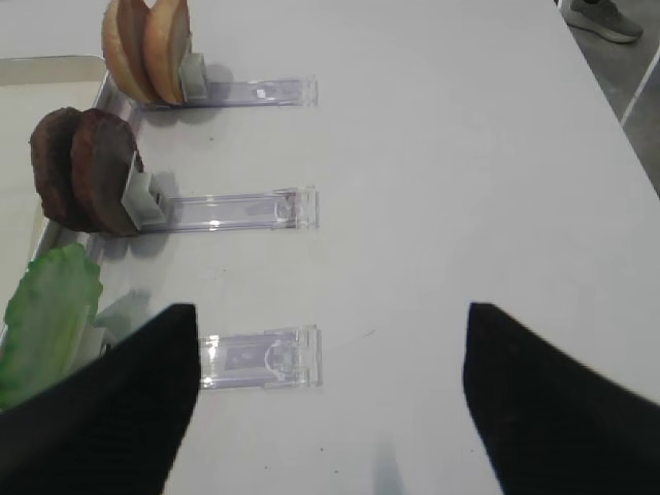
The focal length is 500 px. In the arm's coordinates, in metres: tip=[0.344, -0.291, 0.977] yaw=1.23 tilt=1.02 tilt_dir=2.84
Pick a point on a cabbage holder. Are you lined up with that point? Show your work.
Cabbage holder: at (258, 359)
Spot straight below the gripper: (348, 490)
Gap right in the image: about -0.058 m
Gap up in the image: about 0.077 m
Image right, in the arm's axes = (cos(yaw), sin(yaw)) = (cos(1.23), sin(1.23)) = (0.334, 0.942)
Image up, in the arm's axes = (-sin(yaw), cos(yaw)) = (-0.942, 0.334)
Move = gap right * image right + gap up * image up = -0.058 * (0.334, 0.942) + 0.077 * (-0.942, 0.334) = (-0.092, -0.029) m
Goal = tip + move = (0.344, -0.291) + (-0.092, -0.029) = (0.252, -0.320) m
Distance to move = sqrt((-0.092)^2 + (-0.029)^2) = 0.096 m
Lined up (within 0.02 m)? 0.096 >= 0.02, so no
